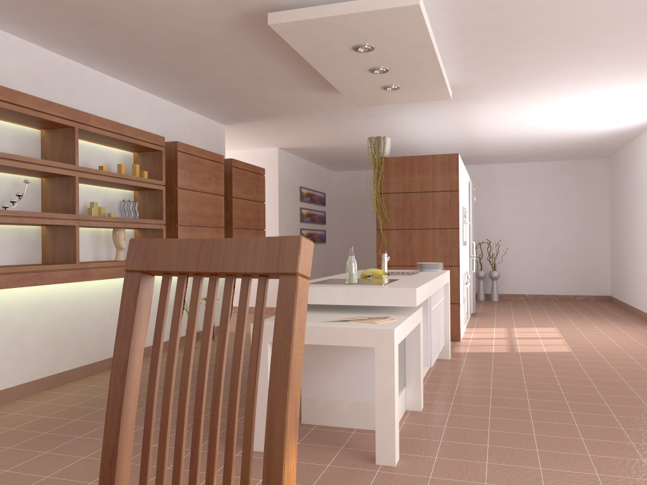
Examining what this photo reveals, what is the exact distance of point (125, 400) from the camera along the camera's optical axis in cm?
88

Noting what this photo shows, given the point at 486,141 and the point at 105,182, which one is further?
the point at 486,141

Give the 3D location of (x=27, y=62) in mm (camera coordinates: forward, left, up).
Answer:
(3948, 2086, 1267)

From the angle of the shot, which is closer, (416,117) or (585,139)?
(416,117)

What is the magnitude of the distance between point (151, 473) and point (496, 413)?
2.04 m

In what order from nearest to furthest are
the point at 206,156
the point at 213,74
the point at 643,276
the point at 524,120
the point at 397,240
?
the point at 213,74
the point at 206,156
the point at 397,240
the point at 524,120
the point at 643,276

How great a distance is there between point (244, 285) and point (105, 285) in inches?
167

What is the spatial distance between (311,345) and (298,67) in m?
2.43

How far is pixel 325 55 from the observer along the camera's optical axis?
3.89m

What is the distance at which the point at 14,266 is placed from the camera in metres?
3.39

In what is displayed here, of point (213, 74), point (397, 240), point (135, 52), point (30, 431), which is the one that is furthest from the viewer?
point (397, 240)

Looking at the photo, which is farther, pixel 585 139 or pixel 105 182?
pixel 585 139

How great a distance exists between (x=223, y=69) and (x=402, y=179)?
2.38 metres

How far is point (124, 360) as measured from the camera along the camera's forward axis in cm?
89

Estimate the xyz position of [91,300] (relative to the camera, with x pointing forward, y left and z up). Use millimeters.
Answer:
(4549, 1880, -474)

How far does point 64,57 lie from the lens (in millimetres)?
4285

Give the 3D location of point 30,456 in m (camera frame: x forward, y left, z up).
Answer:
(2.80, 1.47, -1.07)

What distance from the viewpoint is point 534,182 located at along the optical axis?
10.1 m

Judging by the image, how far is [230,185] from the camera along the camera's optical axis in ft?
20.2

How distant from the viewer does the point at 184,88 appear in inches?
203

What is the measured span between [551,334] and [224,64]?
4581 mm

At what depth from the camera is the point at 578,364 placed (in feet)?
15.7

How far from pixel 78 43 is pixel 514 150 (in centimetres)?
680
